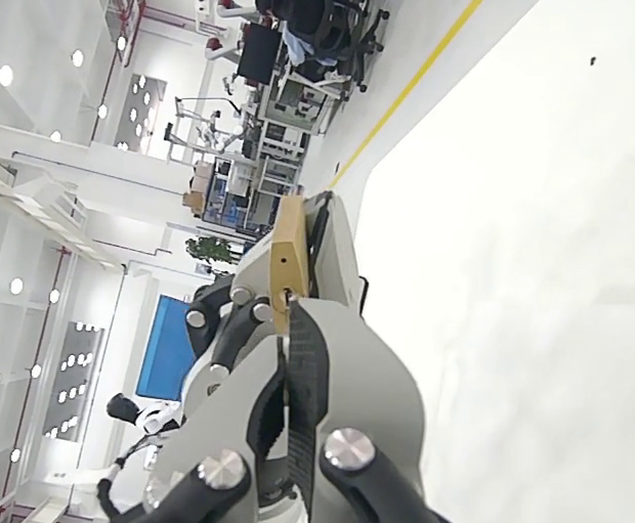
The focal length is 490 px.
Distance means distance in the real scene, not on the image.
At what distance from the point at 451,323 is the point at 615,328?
0.183 m

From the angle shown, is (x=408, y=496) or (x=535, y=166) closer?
(x=408, y=496)

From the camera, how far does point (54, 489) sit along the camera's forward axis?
21.164 feet

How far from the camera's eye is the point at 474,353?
408 mm

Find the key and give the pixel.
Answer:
(280,293)

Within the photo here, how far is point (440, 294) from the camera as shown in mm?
491

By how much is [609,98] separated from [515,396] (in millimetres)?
198

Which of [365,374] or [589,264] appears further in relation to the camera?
[589,264]

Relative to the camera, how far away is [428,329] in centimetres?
49.8

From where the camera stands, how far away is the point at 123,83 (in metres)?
7.330

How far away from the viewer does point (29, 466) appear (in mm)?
6322

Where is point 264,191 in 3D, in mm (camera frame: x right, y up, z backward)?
(-671, 930, -6628)

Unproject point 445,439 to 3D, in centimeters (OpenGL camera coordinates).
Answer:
(11.2, -15.1, -41.9)

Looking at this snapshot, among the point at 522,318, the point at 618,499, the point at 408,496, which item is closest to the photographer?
the point at 408,496

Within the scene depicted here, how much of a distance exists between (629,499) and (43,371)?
25.146ft

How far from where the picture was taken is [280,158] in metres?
6.599

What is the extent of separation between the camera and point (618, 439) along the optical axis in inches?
10.20

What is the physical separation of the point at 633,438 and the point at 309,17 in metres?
5.049
